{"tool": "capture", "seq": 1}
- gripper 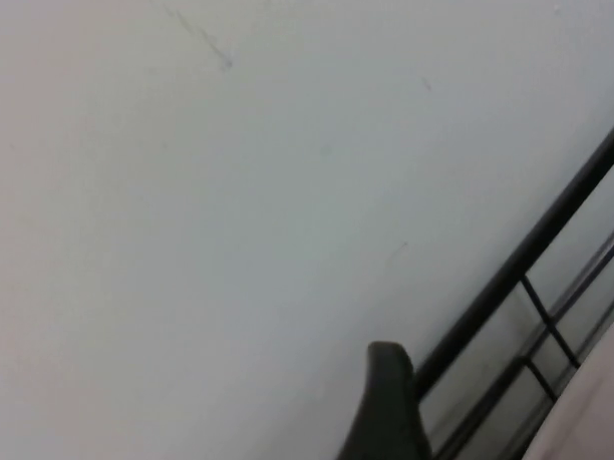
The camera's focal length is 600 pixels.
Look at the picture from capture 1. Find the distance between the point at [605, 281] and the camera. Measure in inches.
13.1 inches

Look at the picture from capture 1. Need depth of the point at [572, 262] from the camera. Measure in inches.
12.2 inches

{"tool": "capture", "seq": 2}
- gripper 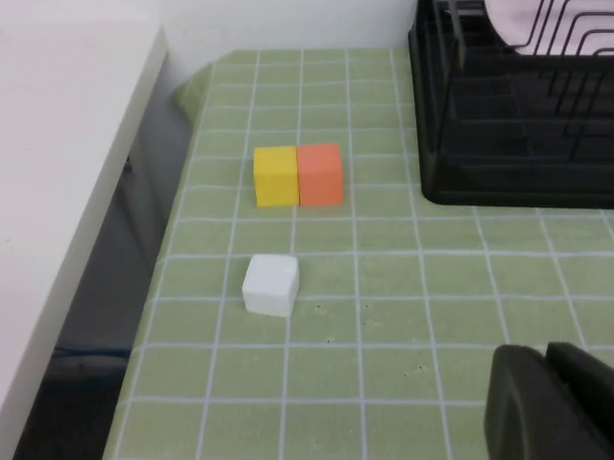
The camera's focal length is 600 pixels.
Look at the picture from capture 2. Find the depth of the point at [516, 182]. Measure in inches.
19.2 inches

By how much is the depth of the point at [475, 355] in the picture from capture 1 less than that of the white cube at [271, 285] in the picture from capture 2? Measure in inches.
5.1 inches

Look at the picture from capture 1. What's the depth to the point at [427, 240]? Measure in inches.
10.1 inches

